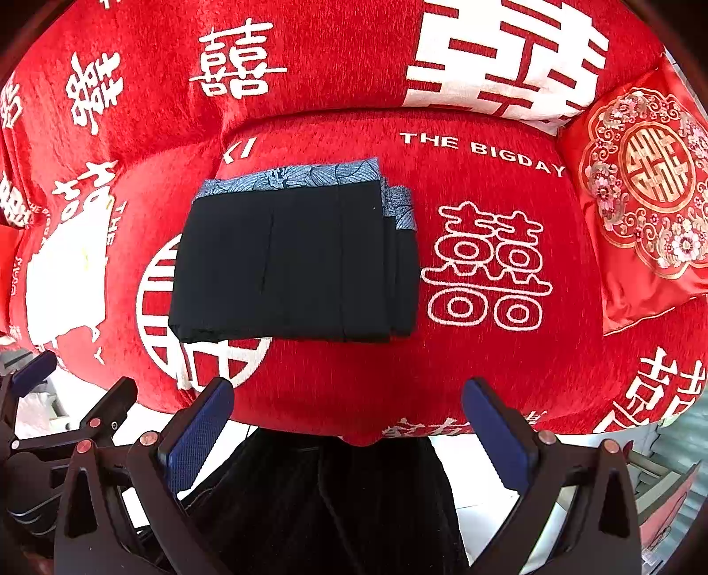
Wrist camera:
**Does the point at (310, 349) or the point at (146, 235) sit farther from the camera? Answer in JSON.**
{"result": "point at (146, 235)"}

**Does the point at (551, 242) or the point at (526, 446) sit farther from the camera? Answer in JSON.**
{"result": "point at (551, 242)"}

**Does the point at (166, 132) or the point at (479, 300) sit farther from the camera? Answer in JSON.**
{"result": "point at (166, 132)"}

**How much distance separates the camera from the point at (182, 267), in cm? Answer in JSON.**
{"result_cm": 29.0}

